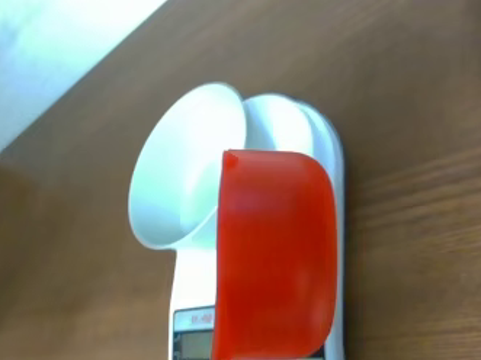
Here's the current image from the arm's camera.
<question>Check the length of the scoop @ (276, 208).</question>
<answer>Approx. 4.8 centimetres</answer>
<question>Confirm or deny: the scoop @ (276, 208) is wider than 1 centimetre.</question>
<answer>Yes</answer>
